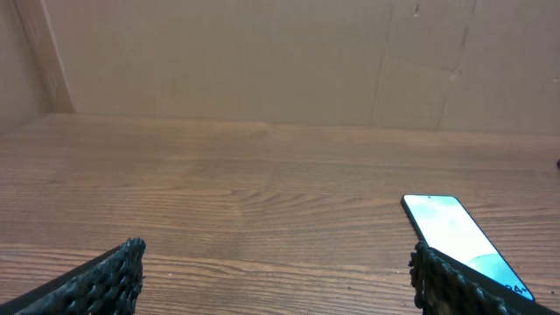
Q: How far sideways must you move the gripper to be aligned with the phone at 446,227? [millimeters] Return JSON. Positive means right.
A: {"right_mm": 198}
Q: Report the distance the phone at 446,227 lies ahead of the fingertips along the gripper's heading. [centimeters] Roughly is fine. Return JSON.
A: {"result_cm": 20}
